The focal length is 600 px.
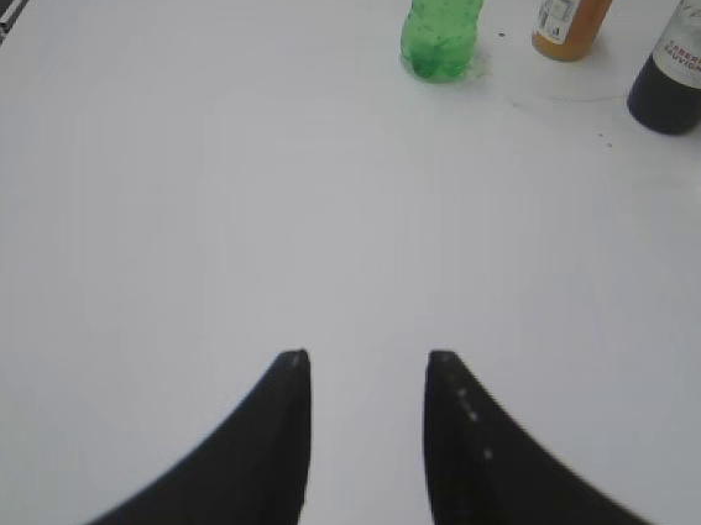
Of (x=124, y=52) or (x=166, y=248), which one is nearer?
(x=166, y=248)

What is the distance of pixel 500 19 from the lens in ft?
1.760

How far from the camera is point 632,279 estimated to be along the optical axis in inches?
14.57

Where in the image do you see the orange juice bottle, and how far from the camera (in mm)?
(574, 6), 447 mm

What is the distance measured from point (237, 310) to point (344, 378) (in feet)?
0.233

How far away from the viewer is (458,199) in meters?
0.401

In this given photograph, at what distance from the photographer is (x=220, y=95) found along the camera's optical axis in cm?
44.9

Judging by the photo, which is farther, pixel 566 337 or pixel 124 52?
pixel 124 52

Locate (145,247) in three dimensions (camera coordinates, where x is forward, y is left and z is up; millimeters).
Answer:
(359, 121, 9)

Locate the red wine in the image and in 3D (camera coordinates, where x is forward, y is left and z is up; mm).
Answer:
(691, 48), at (384, -219, 137)

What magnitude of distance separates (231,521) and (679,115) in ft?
1.498

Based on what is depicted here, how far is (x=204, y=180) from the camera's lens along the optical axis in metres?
0.396

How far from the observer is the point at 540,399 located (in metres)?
0.318

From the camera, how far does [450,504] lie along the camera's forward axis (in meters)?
0.095

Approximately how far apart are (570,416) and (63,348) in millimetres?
261

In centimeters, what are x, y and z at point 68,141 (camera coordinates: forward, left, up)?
(40.8, 18.8, 8.1)

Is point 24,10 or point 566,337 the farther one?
point 24,10

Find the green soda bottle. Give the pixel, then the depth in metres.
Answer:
(445, 19), 0.423 metres

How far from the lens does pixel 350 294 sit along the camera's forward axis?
13.77 inches

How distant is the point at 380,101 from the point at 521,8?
0.644 feet
